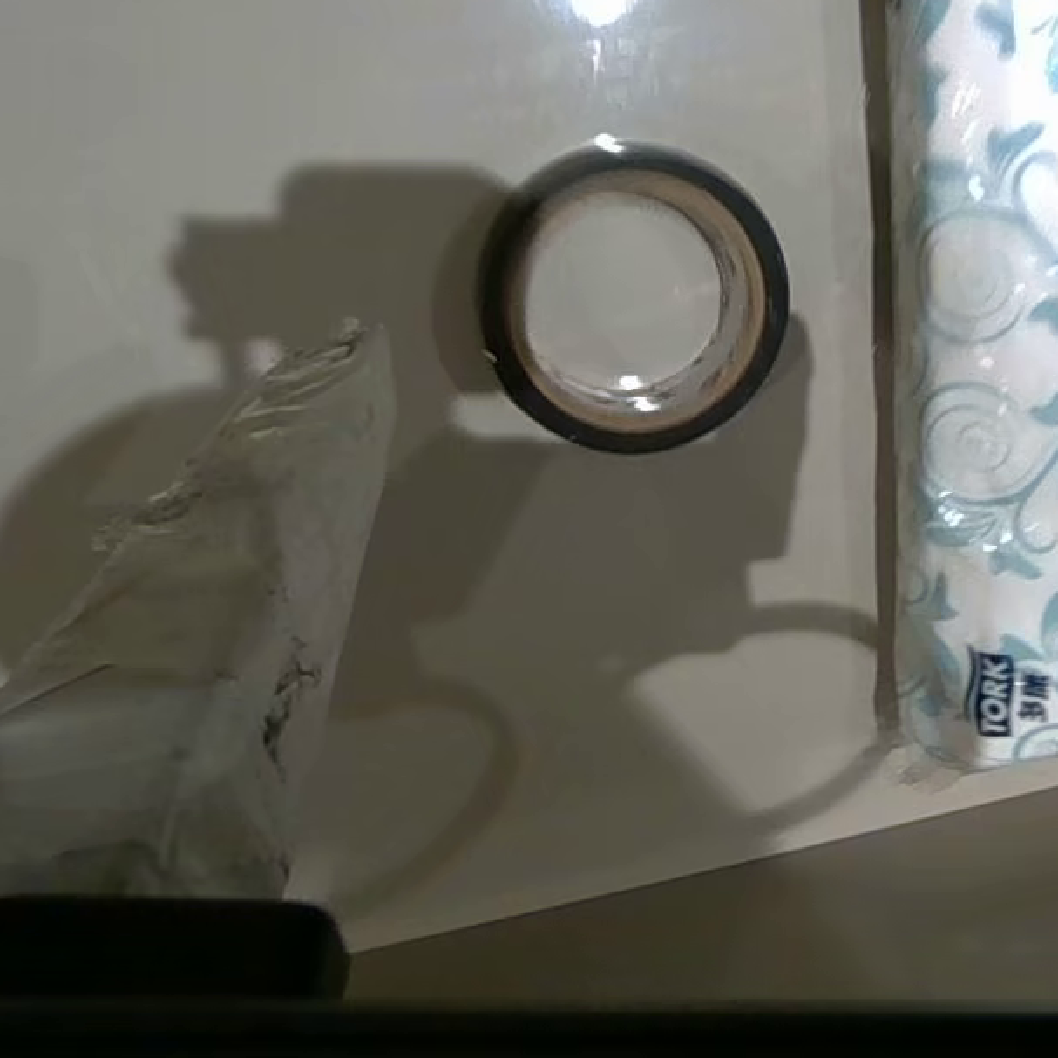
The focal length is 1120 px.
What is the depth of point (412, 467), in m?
0.253
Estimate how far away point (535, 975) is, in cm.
27.6
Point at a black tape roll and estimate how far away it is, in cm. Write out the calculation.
Location: (647, 419)
Edge pixels: (482, 257), (779, 341)
Apparent size = sqrt((779 - 482)^2 + (341 - 257)^2) = 309 px
Actual size: about 6.9 cm
Distance = focal length * actual size / apparent size = 1120 * 6.9 / 309 = 25.0 cm
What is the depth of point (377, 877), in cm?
27.7
